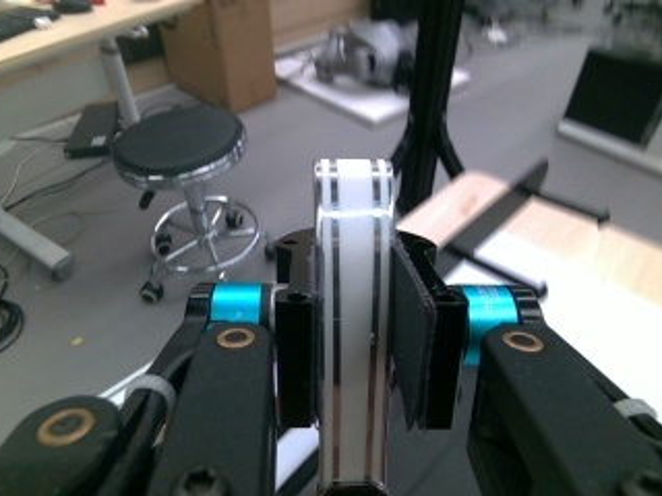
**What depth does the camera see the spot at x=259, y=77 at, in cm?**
212.1 cm.

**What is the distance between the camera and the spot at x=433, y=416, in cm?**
8.0 cm.

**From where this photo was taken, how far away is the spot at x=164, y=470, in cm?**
4.7 cm.

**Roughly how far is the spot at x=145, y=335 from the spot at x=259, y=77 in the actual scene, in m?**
1.429 m.

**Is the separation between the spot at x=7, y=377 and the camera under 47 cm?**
No.

